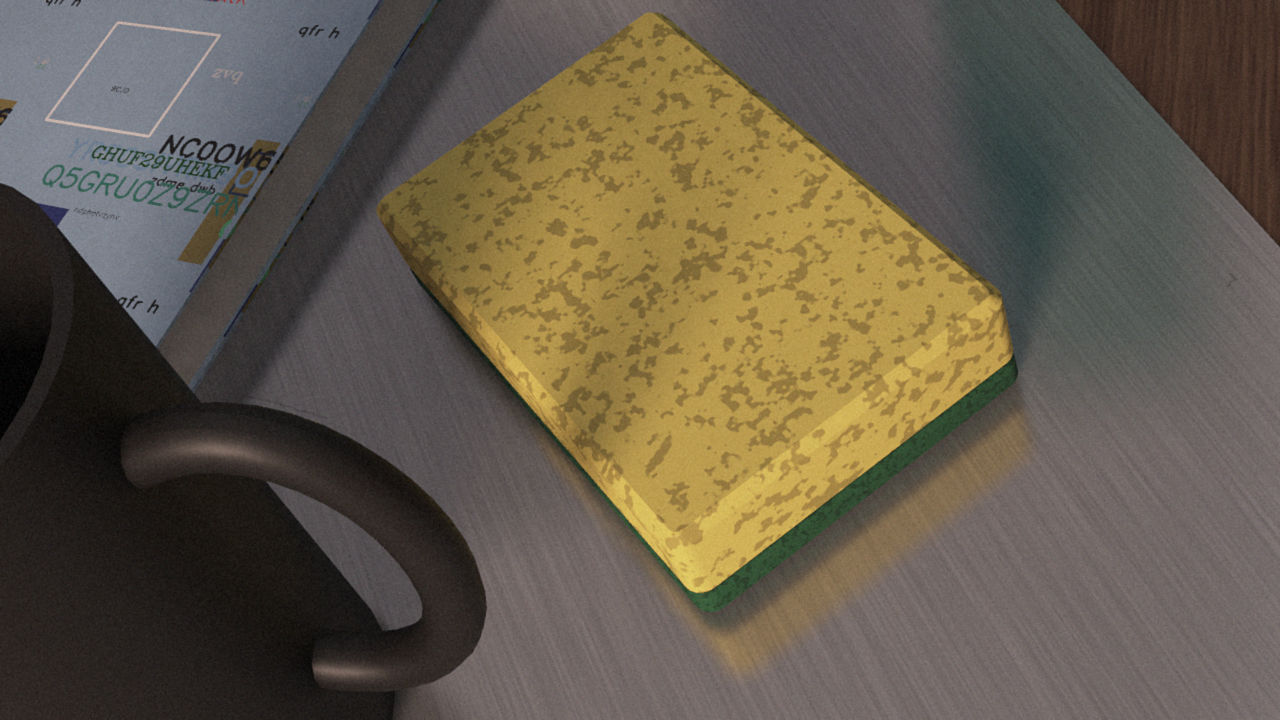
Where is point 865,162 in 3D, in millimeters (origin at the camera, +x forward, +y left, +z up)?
(376, -46, 40)

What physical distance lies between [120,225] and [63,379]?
16.9 cm

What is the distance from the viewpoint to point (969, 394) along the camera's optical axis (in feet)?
1.08

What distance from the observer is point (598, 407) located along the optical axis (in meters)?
0.33

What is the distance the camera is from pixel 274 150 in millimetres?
404

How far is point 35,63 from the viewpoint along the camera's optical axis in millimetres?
447

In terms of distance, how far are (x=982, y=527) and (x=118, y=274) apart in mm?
192

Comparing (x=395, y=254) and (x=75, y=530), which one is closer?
(x=75, y=530)

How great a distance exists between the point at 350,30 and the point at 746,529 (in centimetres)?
17.2

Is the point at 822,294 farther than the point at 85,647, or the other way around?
the point at 822,294

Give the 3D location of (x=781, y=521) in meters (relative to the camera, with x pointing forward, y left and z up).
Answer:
(0.317, -0.024, -0.028)

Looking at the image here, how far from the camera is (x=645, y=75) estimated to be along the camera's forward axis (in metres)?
0.37

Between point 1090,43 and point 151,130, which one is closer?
point 1090,43

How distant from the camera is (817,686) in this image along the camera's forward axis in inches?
12.20

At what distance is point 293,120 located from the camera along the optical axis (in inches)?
16.06

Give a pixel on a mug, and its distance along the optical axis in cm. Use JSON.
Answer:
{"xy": [193, 553], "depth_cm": 27.0}

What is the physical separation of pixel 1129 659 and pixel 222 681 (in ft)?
0.47

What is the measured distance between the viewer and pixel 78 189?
415mm
